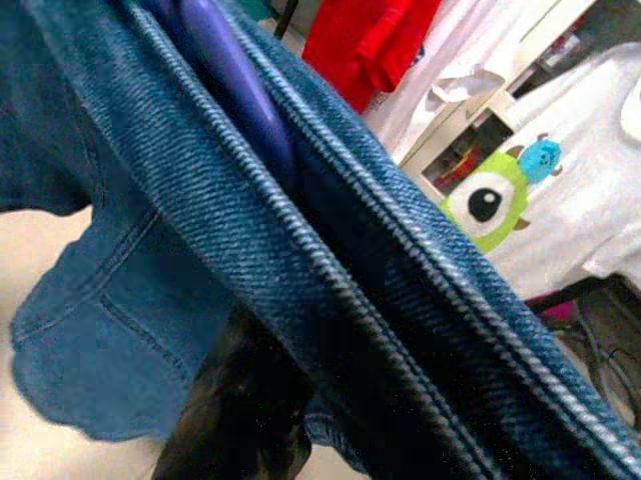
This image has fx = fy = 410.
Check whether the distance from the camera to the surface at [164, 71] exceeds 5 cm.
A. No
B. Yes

B

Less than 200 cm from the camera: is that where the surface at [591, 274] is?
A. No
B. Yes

B

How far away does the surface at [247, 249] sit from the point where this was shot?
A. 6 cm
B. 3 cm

A

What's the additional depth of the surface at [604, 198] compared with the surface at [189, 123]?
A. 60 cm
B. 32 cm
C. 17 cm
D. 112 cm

A

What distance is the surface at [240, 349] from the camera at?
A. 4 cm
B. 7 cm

B

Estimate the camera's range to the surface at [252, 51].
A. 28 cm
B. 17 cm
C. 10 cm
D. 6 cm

D

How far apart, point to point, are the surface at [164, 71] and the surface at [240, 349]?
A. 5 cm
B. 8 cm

A

